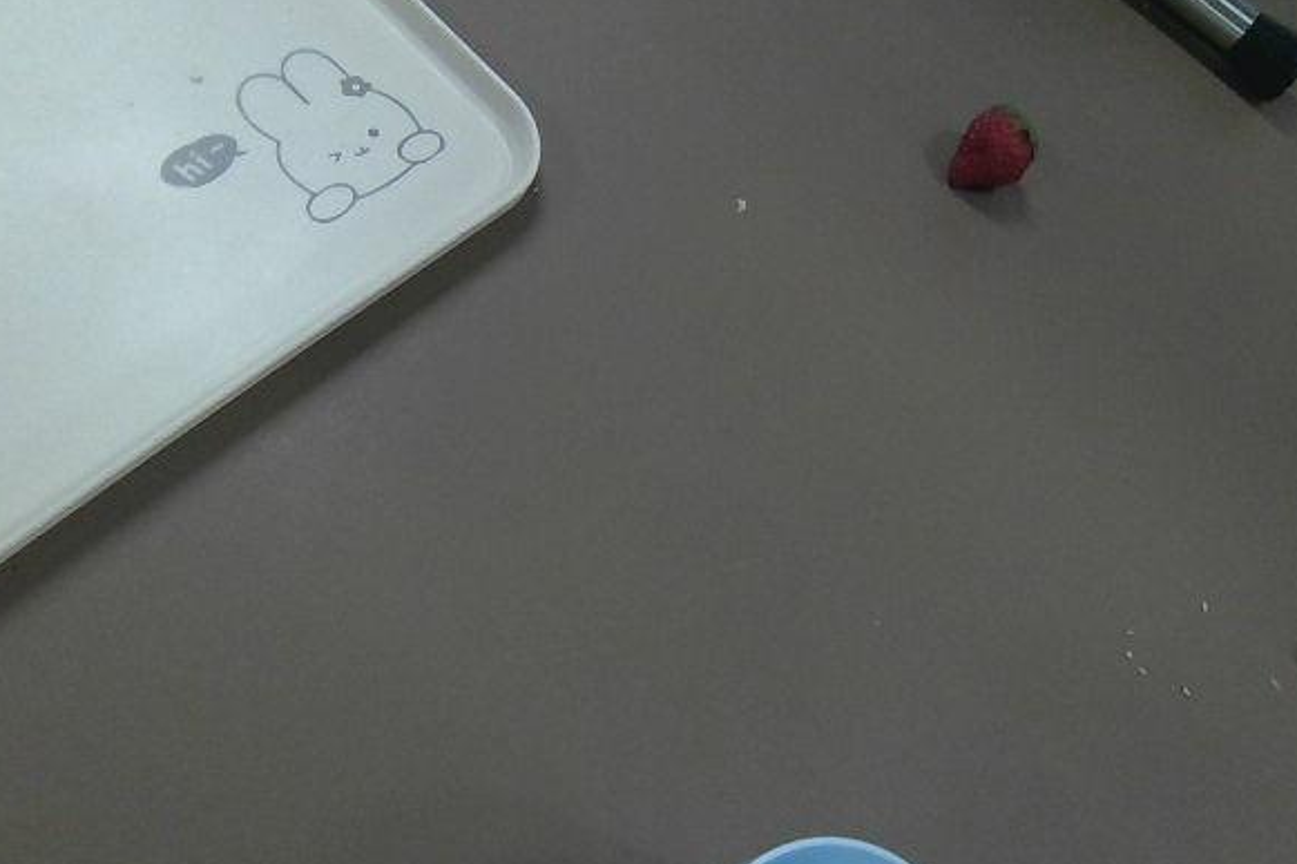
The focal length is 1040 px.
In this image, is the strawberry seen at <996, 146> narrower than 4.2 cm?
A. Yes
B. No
A.
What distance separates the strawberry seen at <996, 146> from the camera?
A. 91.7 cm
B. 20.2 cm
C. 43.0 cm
C.
